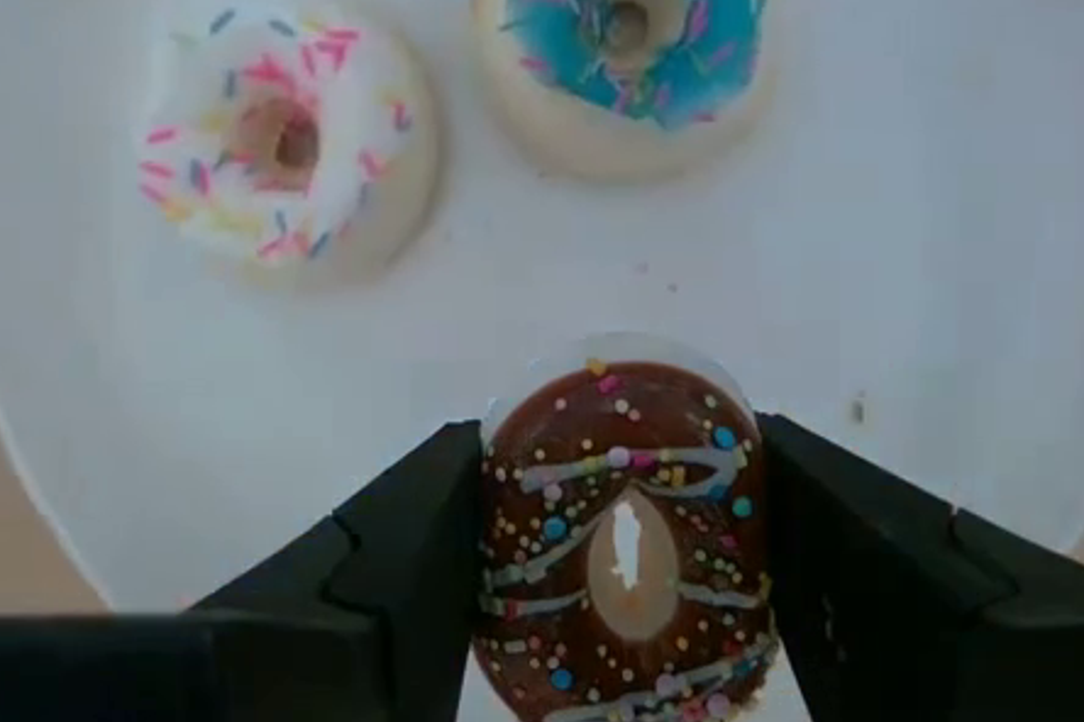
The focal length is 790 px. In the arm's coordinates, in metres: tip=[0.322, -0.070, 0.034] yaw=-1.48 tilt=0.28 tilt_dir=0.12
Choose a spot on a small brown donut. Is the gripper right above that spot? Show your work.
Small brown donut: at (628, 445)
Going straight down, the gripper lands at: (606, 437)
Error right in the picture ~ 0.000 m
Error up in the picture ~ 0.004 m
Picture right, in the arm's axes = (cos(yaw), sin(yaw)) = (cos(-1.48), sin(-1.48)) = (0.091, -0.996)
Picture up, in the arm's axes = (-sin(yaw), cos(yaw)) = (0.996, 0.091)
Move = error right * picture right + error up * picture up = 0.000 * (0.091, -0.996) + 0.004 * (0.996, 0.091) = (0.004, 0.000) m
Goal = tip + move = (0.322, -0.070) + (0.004, 0.000) = (0.326, -0.070) m
Length of the move = sqrt(0.004**2 + 0.000**2) = 0.004 m
Lined up (within 0.02 m)? 0.004 < 0.02, so yes
